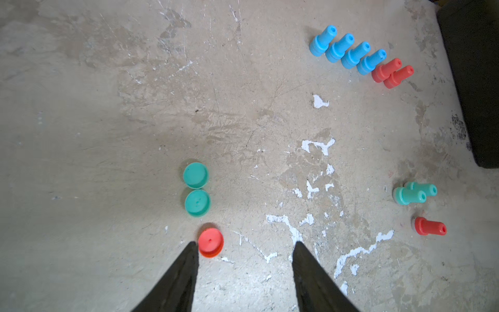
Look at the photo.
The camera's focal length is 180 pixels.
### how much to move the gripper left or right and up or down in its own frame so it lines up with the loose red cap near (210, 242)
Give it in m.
0.038 left, 0.072 down

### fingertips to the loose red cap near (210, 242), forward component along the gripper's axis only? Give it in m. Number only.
0.062

